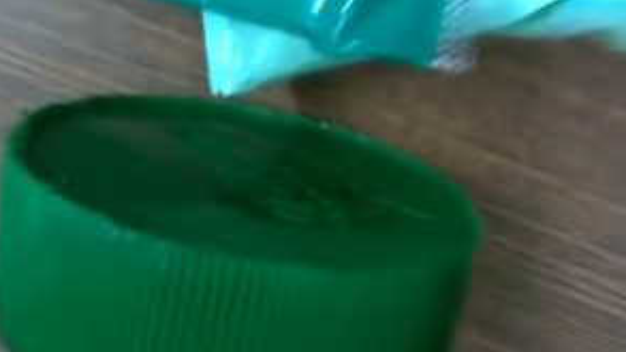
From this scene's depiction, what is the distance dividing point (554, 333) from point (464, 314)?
16 mm

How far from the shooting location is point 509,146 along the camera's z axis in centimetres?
13.0

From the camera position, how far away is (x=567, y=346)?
0.460 ft

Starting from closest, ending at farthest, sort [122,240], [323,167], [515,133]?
1. [122,240]
2. [323,167]
3. [515,133]

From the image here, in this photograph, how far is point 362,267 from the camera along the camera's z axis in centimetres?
7.3

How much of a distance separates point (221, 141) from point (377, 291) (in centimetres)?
4.1

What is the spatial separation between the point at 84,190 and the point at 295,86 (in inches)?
2.46

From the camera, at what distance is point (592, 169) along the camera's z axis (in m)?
0.130

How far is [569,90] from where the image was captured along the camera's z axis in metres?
0.126

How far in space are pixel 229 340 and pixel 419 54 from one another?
40 mm

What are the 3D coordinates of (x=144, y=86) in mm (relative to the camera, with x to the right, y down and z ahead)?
(-33, -17, 131)

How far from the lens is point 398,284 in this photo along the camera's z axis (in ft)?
0.247

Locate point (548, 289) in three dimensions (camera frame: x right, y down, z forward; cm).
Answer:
(4.2, 2.1, 13.7)

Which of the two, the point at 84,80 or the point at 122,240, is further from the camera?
the point at 84,80

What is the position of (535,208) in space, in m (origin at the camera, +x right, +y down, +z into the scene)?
(0.039, 0.006, 0.133)

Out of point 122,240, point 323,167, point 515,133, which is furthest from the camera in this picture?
point 515,133

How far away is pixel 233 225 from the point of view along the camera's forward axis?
0.251 feet

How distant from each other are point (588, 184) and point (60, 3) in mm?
102

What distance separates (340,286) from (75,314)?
0.028 metres

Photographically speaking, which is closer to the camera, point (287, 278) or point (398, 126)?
point (287, 278)

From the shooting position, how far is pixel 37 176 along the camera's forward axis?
0.073m

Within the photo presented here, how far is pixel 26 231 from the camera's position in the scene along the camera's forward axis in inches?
2.85

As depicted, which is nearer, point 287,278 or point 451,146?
point 287,278
